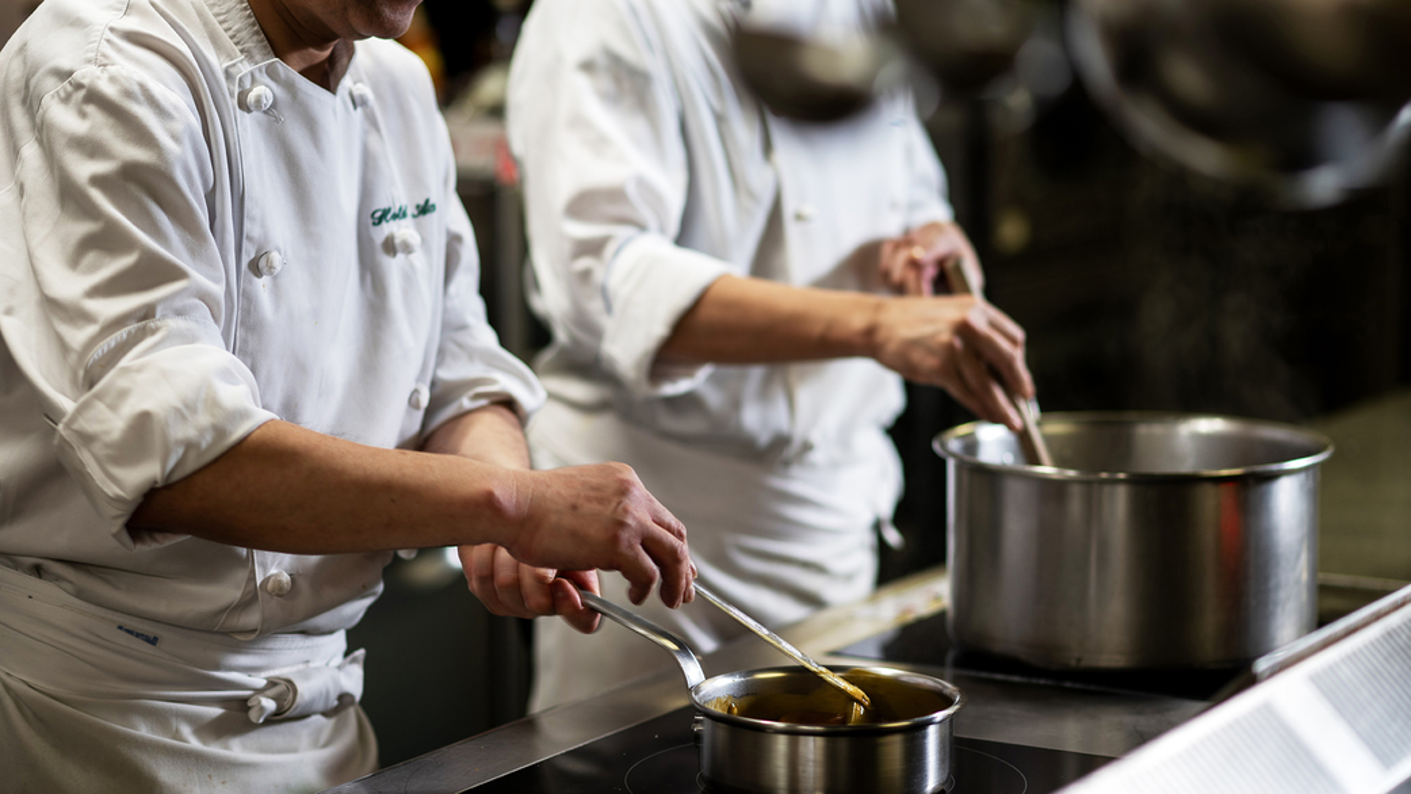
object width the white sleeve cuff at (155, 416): 0.15 m
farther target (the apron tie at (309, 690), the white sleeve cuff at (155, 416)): the apron tie
